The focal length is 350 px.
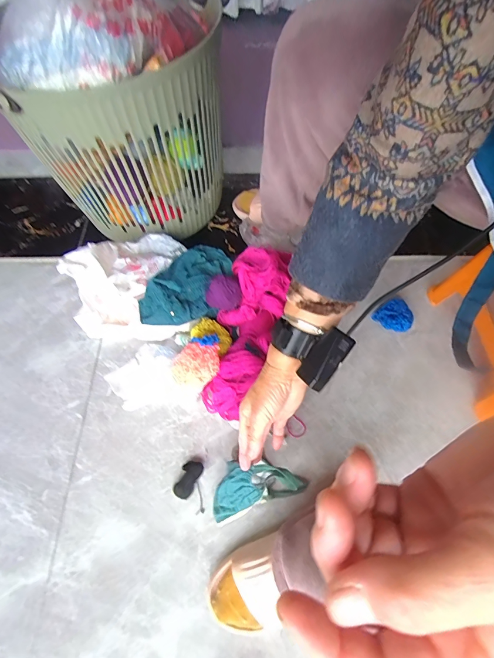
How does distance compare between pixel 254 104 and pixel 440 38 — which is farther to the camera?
pixel 254 104

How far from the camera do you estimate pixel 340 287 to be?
0.37m

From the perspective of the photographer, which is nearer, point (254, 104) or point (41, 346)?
point (41, 346)

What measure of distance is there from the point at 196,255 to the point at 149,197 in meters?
0.14

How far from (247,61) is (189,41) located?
0.82 metres

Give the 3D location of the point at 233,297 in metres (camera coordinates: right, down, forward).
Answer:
(-0.025, -0.059, 0.644)

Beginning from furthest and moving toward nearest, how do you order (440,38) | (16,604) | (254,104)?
(254,104), (16,604), (440,38)

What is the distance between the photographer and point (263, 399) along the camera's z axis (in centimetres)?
41.8

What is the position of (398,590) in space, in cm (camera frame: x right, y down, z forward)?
(4.6, 7.9, 10.5)

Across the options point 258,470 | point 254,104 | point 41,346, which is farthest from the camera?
point 254,104

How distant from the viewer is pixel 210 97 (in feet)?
1.95

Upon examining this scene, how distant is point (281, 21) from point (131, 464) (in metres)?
1.38

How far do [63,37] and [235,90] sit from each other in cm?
89.3

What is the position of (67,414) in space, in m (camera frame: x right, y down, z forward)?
(-0.342, 0.164, 0.661)

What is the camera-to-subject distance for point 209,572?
1.777 ft

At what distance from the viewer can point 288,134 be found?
438mm

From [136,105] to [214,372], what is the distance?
41.6cm

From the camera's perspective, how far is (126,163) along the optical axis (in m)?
0.60

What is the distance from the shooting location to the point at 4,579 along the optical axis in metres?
0.55

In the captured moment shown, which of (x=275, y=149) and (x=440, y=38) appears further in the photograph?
(x=275, y=149)

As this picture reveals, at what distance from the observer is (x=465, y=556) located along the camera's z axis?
0.333 feet

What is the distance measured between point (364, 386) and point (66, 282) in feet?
2.26

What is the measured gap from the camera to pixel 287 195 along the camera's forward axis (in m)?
0.58
